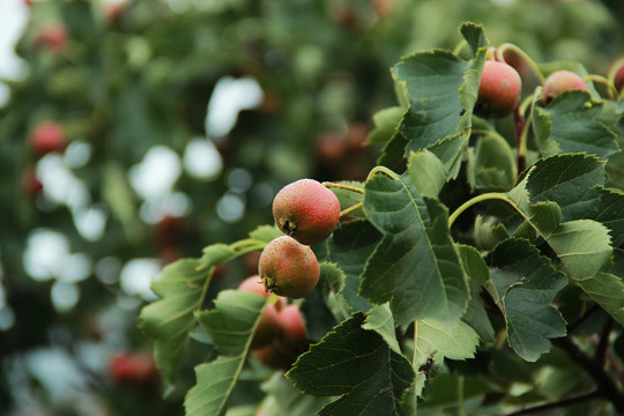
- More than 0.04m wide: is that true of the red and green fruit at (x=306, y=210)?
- no
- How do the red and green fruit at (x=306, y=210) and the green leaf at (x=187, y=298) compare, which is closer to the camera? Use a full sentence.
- Between the red and green fruit at (x=306, y=210) and the green leaf at (x=187, y=298), the one that comes first in depth is the red and green fruit.
